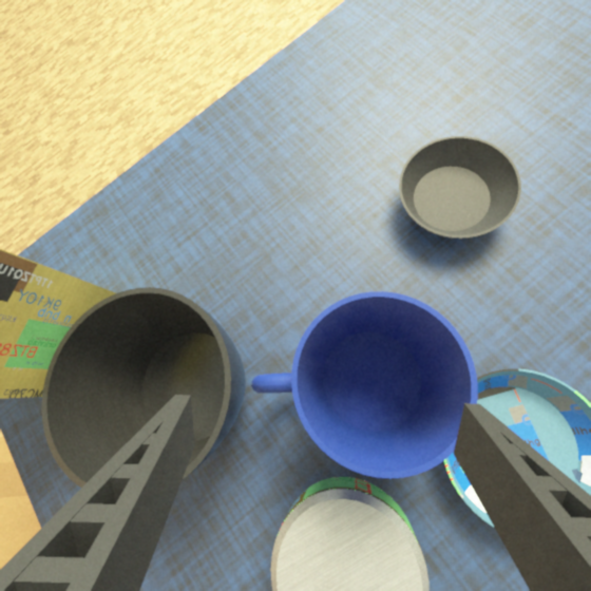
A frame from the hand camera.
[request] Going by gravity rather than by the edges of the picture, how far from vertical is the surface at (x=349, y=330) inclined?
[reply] 8 degrees
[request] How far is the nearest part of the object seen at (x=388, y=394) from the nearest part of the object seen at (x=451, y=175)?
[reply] 0.069 meters
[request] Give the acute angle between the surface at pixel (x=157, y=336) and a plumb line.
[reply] 16 degrees
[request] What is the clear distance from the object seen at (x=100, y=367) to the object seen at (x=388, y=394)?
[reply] 0.007 meters
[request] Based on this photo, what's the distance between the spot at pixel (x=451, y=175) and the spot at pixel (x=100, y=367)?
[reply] 0.286 meters
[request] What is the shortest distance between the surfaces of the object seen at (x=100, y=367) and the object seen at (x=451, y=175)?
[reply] 0.149 meters
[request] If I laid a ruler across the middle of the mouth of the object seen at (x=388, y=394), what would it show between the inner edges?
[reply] 0.078 meters
